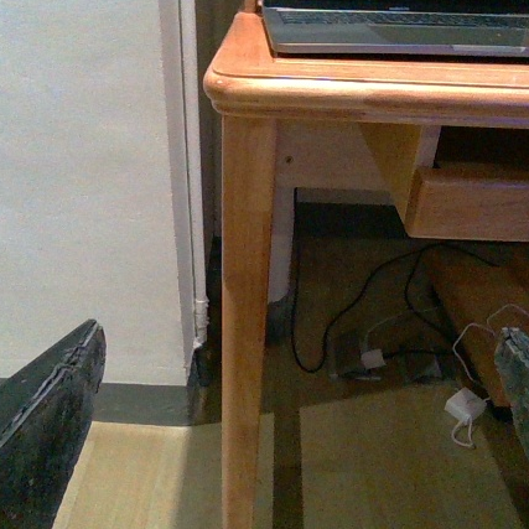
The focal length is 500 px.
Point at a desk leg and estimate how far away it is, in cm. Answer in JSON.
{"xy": [249, 138], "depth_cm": 33.4}
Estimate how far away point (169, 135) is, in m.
0.66
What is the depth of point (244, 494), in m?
0.57
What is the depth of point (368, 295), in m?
1.28
